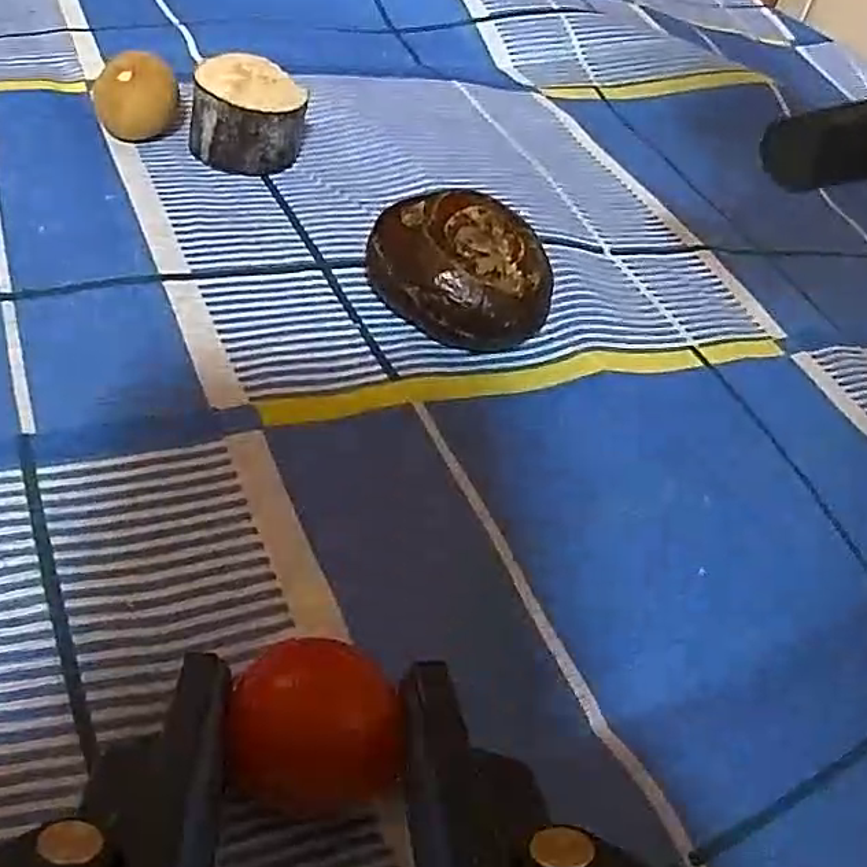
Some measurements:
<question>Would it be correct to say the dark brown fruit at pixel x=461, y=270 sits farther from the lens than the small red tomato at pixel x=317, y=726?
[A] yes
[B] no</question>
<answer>[A]</answer>
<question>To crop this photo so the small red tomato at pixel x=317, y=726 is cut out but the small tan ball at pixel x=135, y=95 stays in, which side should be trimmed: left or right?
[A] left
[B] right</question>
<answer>[B]</answer>
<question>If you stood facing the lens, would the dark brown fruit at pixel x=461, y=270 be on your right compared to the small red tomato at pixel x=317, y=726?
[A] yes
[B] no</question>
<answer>[B]</answer>
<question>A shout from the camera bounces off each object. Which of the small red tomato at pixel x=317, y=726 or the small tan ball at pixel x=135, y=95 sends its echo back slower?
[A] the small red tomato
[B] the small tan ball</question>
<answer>[B]</answer>
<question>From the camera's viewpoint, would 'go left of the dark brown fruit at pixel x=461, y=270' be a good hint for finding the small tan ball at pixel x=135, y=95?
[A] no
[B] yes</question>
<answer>[B]</answer>
